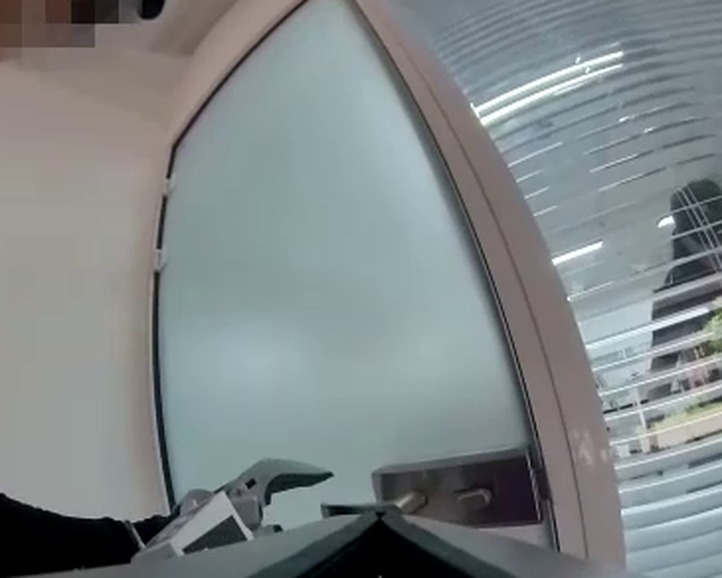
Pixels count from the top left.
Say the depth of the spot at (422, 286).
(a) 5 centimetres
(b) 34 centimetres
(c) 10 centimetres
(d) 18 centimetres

(b)

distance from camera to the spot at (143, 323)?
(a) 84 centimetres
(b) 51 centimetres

(a)

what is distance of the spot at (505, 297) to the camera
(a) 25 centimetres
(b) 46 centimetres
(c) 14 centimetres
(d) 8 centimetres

(a)

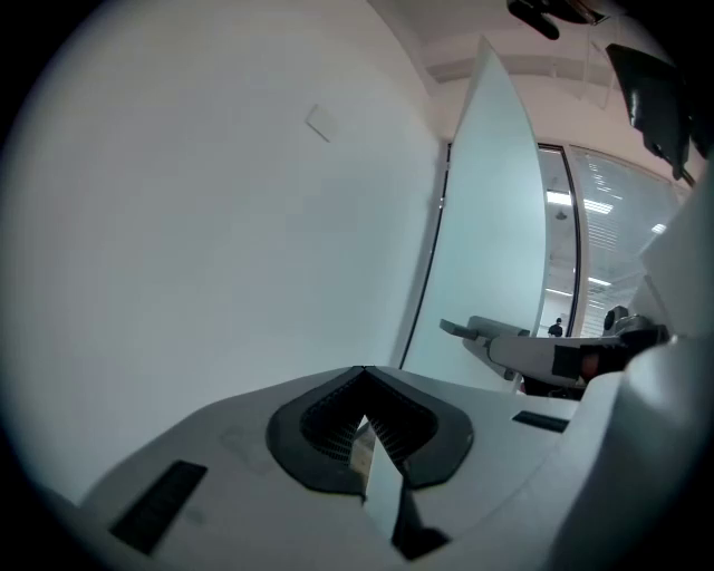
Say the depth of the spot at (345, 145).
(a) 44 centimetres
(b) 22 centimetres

(a)

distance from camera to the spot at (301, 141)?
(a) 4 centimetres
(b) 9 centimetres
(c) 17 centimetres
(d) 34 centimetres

(d)

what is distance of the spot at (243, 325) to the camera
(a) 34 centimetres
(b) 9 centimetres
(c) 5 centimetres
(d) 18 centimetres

(a)

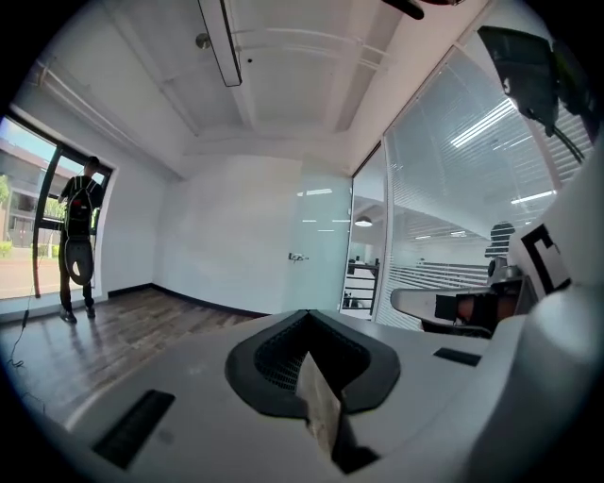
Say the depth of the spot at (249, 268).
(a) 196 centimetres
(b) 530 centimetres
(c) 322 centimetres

(a)

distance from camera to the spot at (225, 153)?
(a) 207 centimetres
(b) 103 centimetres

(a)

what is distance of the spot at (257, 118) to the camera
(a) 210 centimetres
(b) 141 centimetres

(a)

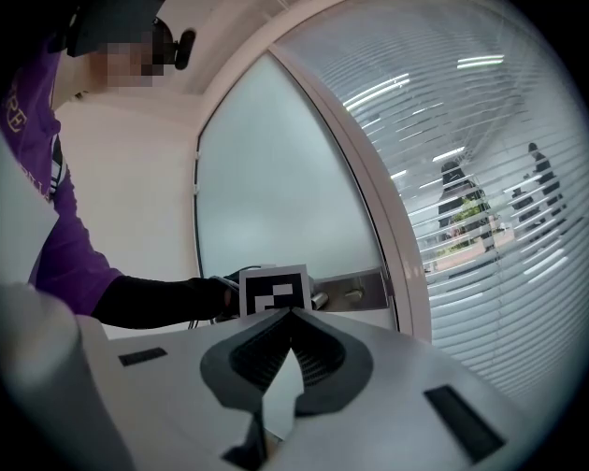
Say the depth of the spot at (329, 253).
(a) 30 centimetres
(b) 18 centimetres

(a)

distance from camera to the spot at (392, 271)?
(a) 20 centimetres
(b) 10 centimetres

(a)

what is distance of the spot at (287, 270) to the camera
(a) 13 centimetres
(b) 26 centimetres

(a)

